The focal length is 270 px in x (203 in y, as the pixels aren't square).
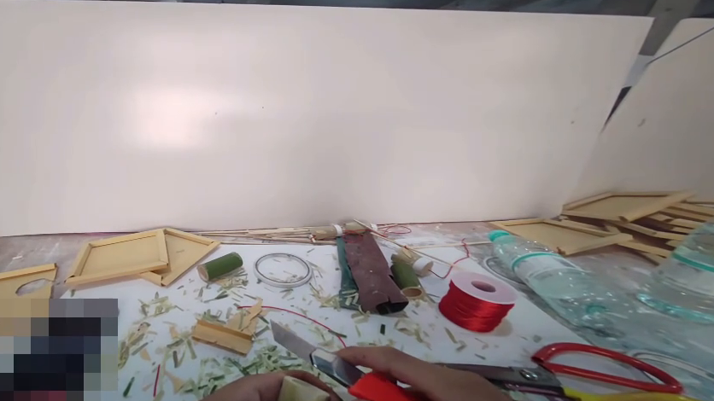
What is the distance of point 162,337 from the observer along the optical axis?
24.6 centimetres

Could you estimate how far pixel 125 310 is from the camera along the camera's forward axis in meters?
0.261

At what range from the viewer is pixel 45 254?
1.012 feet

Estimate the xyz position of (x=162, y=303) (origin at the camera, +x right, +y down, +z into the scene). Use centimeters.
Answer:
(-23.3, 17.5, 28.5)

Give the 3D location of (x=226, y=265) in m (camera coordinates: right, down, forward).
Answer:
(-0.183, 0.129, 0.364)

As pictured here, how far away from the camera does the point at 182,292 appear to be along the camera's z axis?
31.2cm

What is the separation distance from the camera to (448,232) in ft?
2.217

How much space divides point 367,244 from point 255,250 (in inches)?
7.51

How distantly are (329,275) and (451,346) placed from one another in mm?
158

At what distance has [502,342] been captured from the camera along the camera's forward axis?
38.3 cm

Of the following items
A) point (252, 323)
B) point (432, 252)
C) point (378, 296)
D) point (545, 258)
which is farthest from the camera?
point (432, 252)

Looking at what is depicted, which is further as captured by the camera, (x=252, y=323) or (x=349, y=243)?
(x=349, y=243)

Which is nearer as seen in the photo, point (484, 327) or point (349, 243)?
point (484, 327)

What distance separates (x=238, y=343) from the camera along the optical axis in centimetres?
26.8

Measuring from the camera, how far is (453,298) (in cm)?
38.3

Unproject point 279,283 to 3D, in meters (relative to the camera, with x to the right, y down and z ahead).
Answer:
(-0.106, 0.155, 0.375)

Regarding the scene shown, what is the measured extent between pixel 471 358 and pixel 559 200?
62.3 cm

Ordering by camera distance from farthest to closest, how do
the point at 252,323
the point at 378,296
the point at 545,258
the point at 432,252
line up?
the point at 432,252, the point at 545,258, the point at 378,296, the point at 252,323

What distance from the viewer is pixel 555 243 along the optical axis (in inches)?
26.20

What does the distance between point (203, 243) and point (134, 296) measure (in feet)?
0.498

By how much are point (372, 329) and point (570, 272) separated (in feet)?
0.922

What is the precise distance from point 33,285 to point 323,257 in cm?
43.4
